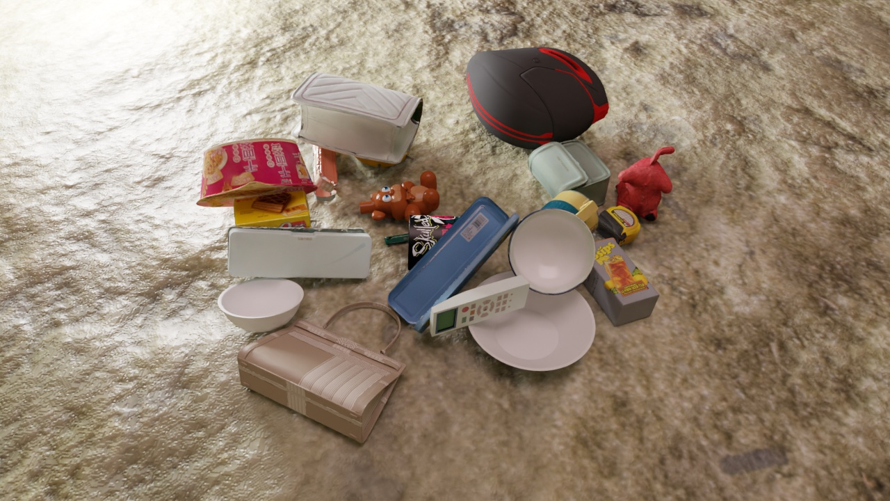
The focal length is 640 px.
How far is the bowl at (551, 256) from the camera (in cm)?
89.0
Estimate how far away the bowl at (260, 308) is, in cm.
85.6
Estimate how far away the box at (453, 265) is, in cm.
86.7
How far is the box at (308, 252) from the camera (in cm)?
90.3
